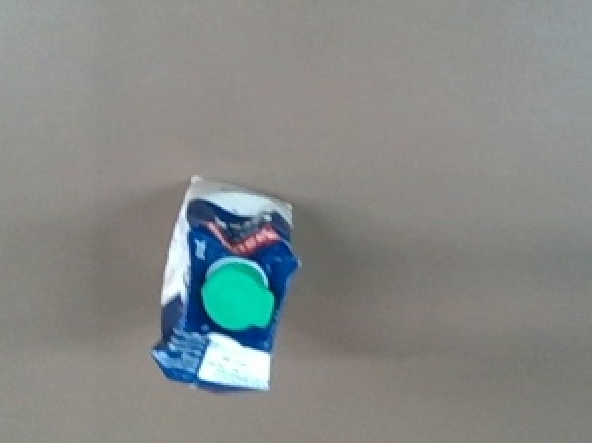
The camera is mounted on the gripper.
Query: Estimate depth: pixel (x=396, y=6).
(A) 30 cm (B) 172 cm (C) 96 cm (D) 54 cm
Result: D
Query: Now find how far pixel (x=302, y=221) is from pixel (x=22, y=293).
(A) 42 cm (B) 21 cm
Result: B
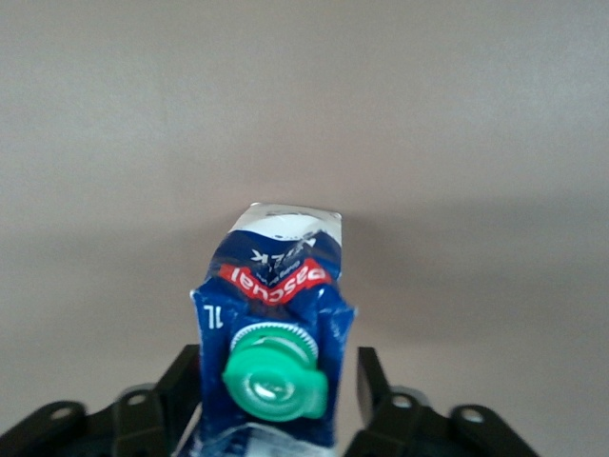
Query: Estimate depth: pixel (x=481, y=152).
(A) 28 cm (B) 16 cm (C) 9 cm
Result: A
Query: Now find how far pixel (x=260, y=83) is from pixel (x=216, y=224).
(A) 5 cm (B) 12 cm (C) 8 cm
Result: B
